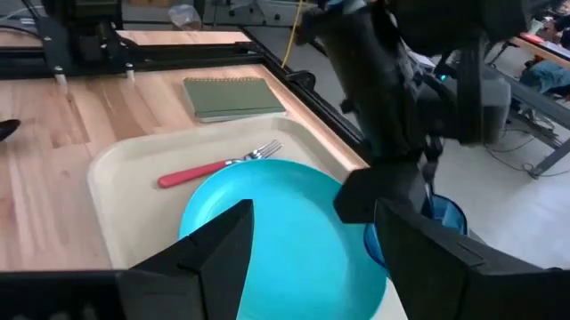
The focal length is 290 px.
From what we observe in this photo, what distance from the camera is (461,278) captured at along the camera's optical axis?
0.198ft

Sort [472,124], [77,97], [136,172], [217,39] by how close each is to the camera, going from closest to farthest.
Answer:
[472,124]
[136,172]
[77,97]
[217,39]

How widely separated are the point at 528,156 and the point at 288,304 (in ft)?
10.874

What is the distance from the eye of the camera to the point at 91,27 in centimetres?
47.3

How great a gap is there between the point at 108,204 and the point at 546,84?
3.370 m

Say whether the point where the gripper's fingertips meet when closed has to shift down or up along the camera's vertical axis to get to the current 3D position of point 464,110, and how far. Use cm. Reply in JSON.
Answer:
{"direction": "up", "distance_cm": 5.6}

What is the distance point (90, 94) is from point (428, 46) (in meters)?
0.507

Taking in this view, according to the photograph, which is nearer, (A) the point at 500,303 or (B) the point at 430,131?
(A) the point at 500,303

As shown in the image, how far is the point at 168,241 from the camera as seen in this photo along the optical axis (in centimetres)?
33.1

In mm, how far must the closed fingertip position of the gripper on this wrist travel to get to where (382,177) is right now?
145

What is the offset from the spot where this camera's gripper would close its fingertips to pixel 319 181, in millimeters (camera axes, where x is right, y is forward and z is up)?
(31, 320, -12)

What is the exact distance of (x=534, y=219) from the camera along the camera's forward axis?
6.949 ft

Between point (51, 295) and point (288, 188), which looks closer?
point (51, 295)

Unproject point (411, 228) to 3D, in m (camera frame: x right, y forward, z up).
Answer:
(0.033, 0.079, -0.018)

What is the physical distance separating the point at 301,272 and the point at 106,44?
1.655 ft

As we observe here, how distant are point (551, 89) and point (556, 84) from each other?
0.054 meters

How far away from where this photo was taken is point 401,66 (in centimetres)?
23.5

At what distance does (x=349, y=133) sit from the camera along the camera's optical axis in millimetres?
579

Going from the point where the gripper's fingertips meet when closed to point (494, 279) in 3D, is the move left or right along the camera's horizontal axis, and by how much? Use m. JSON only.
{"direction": "right", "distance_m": 0.027}

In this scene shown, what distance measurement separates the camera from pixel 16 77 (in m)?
0.452

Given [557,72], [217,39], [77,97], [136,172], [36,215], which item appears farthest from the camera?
[557,72]

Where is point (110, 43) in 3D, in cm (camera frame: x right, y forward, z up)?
(-32.3, 51.4, 21.2)

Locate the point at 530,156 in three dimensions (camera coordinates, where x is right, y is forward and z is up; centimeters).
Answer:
(228.4, 273.5, 4.2)

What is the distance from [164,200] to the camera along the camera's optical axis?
368 mm

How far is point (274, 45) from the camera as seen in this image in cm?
306.0

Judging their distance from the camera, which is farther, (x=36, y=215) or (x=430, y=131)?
(x=36, y=215)

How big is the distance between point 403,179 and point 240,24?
340.3 cm
